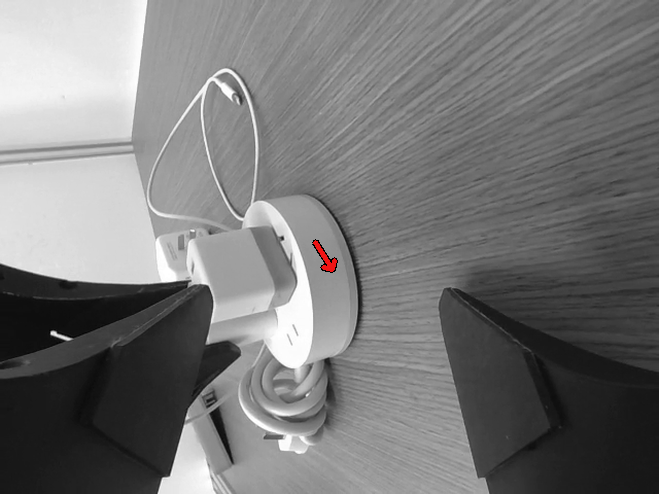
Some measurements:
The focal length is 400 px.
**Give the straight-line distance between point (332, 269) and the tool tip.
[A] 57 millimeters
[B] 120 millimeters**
A

